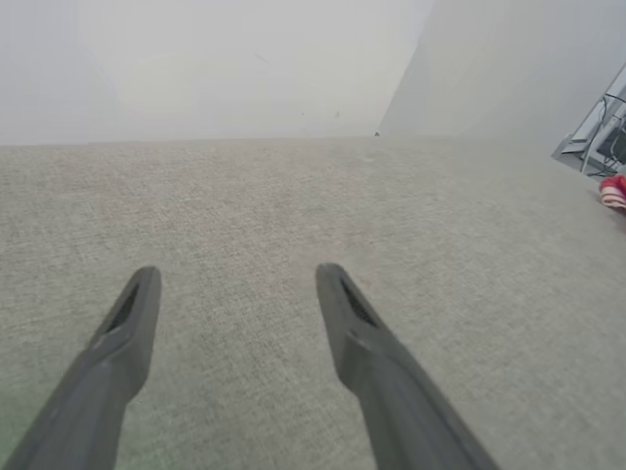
The white wall at (89, 37) is how far from the camera?
a. 31.8cm b. 21.7cm c. 10.0cm d. 14.8cm
Answer: a
Give me the range from the camera to the spot at (255, 407).
a. 12.5cm b. 7.2cm
Answer: a
Give me the direct distance from the white wall at (89, 37) to the spot at (365, 36).
a. 19.6cm b. 36.6cm c. 5.6cm d. 10.5cm
Answer: b
How far is the spot at (576, 268) located from the spot at (45, 16)?
a. 42.6cm b. 13.9cm c. 74.6cm d. 24.3cm
Answer: a
